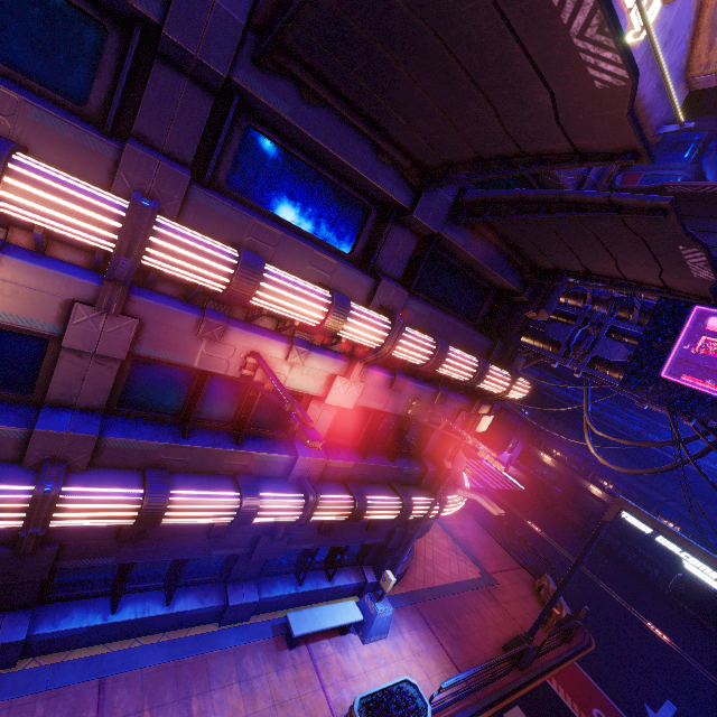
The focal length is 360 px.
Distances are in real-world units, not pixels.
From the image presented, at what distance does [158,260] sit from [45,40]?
10.5 feet

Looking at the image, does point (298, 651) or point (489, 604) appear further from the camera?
point (489, 604)

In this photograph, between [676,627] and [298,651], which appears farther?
[676,627]

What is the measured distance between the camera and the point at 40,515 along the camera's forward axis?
223 inches

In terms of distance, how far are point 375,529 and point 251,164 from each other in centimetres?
1070

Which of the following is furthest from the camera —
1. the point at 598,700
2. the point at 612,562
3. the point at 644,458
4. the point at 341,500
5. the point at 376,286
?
the point at 644,458

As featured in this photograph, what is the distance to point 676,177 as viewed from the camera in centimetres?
3784

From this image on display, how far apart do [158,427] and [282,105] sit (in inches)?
253

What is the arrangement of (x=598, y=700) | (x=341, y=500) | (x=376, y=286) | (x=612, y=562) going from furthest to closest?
(x=612, y=562) > (x=598, y=700) > (x=341, y=500) > (x=376, y=286)

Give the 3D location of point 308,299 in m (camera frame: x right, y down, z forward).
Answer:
(-0.91, -1.08, 6.55)

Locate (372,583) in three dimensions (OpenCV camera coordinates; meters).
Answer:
(0.50, 7.96, 12.71)

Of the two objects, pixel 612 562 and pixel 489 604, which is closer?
pixel 489 604

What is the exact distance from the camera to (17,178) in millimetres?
4156

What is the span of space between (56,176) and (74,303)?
1.86m

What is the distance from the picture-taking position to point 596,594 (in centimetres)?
2108

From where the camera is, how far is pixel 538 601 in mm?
17453

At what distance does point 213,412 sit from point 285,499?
258 cm

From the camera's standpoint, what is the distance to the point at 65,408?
21.0 ft

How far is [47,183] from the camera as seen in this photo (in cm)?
430

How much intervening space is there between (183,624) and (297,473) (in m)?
4.95

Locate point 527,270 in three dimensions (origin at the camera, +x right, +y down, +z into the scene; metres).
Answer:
(4.86, -2.54, 10.34)

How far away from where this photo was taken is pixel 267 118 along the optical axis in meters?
6.16

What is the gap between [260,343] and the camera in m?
7.30
